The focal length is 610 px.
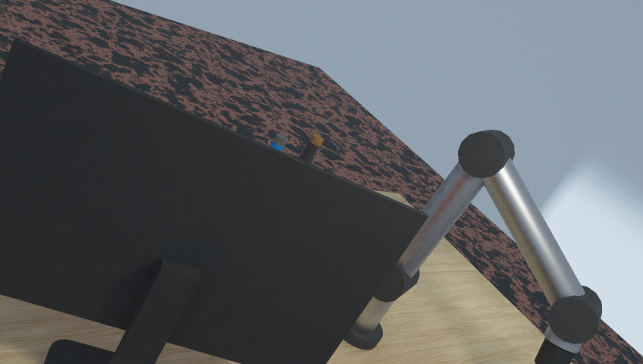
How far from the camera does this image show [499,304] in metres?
2.00

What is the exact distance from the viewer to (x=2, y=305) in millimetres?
986

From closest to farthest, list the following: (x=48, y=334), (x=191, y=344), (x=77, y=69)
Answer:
(x=77, y=69) < (x=191, y=344) < (x=48, y=334)

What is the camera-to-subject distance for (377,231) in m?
0.86

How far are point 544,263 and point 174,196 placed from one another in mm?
770

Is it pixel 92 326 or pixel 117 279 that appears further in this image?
pixel 92 326

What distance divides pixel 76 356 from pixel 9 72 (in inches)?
19.26

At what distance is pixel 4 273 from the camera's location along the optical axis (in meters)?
0.81

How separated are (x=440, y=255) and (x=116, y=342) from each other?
130.3 cm

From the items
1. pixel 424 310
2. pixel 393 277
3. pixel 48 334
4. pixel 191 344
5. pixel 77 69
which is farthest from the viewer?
pixel 424 310

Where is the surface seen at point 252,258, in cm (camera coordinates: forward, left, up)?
(85.1, 9.6, -10.7)

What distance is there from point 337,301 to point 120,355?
32.0 cm

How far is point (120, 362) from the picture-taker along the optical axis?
34.41 inches

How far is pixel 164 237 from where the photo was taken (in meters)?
0.81

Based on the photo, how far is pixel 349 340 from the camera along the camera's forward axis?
1.38 meters

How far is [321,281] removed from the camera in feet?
2.91

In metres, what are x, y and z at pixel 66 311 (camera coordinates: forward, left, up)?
(0.850, 0.357, -0.181)

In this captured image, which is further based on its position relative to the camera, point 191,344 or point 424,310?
point 424,310

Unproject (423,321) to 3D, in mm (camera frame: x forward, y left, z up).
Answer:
(1642, -276, -379)

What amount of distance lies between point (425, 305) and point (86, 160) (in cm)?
120.7

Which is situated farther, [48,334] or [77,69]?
[48,334]

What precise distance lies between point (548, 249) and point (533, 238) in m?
0.04

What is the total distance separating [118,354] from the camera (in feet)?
2.84
